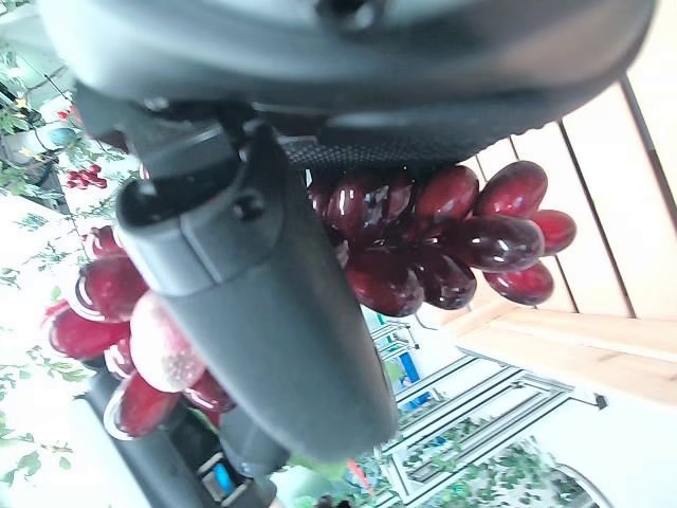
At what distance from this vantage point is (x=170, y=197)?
0.183 ft

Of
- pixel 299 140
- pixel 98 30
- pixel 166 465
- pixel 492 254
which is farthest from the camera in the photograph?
pixel 166 465

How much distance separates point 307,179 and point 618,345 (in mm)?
380

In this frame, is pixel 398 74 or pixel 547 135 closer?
pixel 398 74

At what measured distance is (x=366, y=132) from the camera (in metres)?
0.065

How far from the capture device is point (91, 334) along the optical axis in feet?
0.371

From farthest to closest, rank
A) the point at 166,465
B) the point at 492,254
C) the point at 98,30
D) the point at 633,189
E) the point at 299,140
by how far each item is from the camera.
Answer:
the point at 633,189
the point at 166,465
the point at 492,254
the point at 299,140
the point at 98,30

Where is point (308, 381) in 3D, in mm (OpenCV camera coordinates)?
(-6, 26, 71)

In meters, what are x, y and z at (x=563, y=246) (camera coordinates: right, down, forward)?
(0.087, -0.007, 0.123)

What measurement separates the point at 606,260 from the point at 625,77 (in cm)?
18.7

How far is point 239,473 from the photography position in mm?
169

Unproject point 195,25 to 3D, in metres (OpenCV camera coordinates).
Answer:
(-0.018, -0.031, 0.041)

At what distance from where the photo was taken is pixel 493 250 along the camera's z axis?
0.102m

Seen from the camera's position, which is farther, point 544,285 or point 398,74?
point 544,285

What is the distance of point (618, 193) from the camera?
32.4cm

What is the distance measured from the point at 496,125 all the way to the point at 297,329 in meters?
0.055

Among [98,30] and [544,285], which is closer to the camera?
[98,30]

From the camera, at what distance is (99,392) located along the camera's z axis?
16.5 centimetres

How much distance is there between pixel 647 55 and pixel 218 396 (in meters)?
0.405

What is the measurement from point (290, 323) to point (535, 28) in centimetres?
6.1

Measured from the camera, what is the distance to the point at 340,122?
61 mm

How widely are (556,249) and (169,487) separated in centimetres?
20.7

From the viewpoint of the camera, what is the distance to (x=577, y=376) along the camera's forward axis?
30.4 cm
